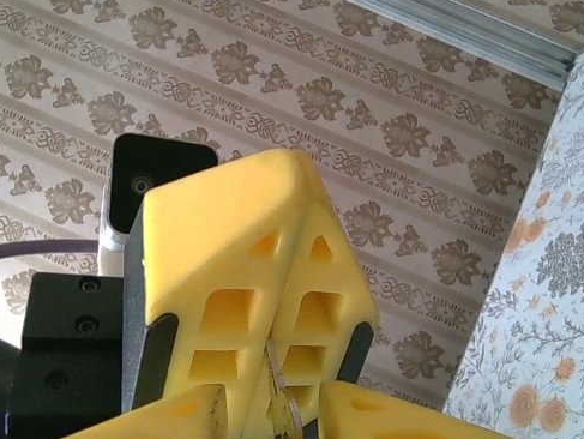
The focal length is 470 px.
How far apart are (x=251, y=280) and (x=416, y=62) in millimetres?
691

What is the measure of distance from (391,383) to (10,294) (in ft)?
1.81

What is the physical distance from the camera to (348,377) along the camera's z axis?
4.21 inches

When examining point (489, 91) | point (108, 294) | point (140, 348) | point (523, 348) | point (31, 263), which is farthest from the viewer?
point (489, 91)

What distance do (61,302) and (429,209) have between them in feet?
2.01

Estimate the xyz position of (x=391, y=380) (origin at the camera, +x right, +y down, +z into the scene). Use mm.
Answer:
(138, 225, 657)

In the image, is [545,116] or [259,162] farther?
[545,116]

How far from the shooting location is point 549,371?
41.6cm

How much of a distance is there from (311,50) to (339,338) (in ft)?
2.16

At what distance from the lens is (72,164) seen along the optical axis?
0.66 m

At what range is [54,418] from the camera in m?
0.12

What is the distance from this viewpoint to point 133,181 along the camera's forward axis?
172 mm

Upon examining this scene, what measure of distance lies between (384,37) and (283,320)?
69.1cm

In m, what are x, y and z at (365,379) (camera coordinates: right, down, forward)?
(0.102, 0.224, 0.657)

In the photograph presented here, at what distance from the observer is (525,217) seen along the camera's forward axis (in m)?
0.57

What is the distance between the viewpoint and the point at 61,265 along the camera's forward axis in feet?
2.12

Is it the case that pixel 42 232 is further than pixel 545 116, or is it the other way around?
pixel 545 116

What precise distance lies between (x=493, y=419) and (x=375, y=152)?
14.83 inches

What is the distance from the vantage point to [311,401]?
0.11 meters

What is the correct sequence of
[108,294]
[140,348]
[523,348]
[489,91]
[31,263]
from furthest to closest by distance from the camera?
[489,91]
[31,263]
[523,348]
[108,294]
[140,348]

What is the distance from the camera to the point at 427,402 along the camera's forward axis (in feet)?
2.15

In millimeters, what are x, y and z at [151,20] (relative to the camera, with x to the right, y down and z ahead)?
(-210, -296, 689)

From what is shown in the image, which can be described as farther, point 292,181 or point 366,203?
point 366,203
